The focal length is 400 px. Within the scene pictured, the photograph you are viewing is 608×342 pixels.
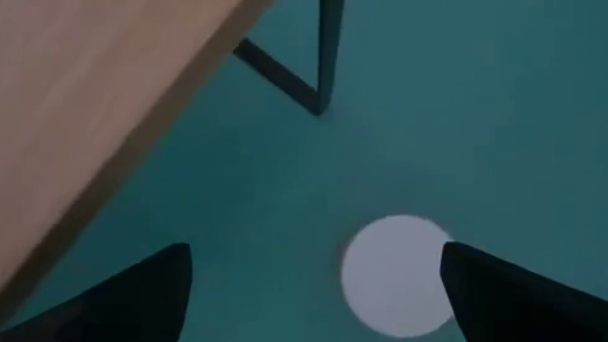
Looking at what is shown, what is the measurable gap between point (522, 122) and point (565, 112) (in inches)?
0.90

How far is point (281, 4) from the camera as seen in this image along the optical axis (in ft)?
0.749

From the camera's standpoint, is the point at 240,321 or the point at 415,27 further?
the point at 415,27

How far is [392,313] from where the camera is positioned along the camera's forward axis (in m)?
0.148

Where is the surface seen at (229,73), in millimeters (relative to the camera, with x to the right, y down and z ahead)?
(-42, -54, 223)

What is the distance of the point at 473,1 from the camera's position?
22.7 cm

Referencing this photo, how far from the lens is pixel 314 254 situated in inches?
8.22

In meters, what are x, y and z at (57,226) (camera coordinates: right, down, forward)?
(-0.046, 0.010, 0.071)

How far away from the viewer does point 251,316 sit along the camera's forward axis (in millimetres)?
205

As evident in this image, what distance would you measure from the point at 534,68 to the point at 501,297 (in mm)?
179

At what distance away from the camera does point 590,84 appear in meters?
0.219

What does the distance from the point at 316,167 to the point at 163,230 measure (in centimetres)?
9.0

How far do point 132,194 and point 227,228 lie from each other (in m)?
0.056

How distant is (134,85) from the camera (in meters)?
0.072

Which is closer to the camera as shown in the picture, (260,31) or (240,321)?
(240,321)

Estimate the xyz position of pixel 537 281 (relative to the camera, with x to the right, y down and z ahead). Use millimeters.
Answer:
(46, 22, 80)

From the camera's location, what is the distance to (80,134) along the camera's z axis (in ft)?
0.233

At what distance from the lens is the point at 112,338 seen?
0.211 ft

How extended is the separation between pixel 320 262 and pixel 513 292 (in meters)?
0.135

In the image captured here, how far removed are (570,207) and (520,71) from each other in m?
0.075
